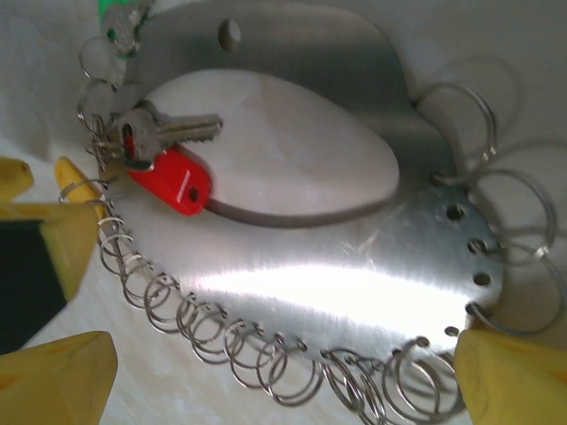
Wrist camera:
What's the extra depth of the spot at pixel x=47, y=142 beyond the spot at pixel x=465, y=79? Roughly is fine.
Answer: Close to 5 inches.
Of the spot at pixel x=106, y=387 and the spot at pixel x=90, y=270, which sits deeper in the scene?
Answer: The farther one is the spot at pixel x=90, y=270.
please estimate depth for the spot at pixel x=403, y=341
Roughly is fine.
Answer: Close to 4 inches.
